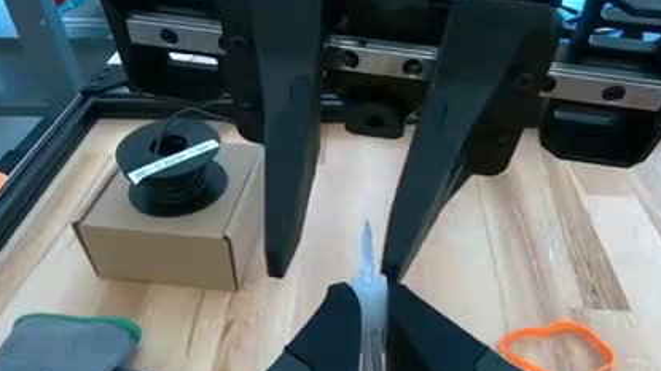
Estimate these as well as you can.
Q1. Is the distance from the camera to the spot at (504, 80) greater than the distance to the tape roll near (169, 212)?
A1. no

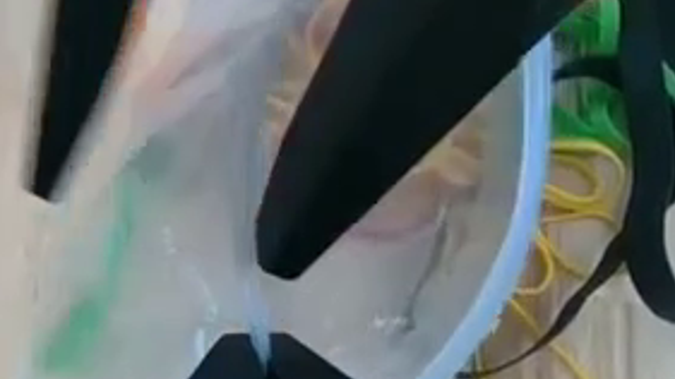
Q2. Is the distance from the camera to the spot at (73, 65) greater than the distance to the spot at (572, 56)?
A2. no

